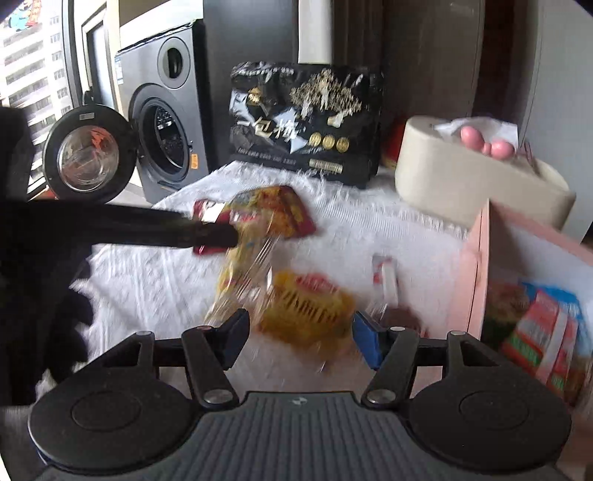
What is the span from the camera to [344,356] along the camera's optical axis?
0.18 meters

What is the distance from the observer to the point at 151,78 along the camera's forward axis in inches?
29.19

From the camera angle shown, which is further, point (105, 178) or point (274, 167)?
point (105, 178)

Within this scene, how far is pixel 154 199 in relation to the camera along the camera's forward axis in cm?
122.6

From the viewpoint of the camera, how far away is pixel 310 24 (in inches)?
15.16

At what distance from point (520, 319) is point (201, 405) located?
0.773ft

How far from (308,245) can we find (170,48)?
83.2 centimetres

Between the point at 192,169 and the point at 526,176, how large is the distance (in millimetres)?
985

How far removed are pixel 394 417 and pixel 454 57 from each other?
0.89 meters

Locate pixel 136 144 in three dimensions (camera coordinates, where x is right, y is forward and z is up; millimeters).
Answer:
(-737, 1035, 477)

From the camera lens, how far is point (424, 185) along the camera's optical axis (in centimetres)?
28.9

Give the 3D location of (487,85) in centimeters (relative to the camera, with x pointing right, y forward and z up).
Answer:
(77.1, 78.9, 67.4)

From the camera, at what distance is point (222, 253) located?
10.20 inches

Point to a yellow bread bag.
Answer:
(306,311)

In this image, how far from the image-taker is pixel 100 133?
891 millimetres

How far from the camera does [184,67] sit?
65.4cm

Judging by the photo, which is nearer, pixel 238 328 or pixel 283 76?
pixel 238 328

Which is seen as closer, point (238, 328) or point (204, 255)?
point (238, 328)
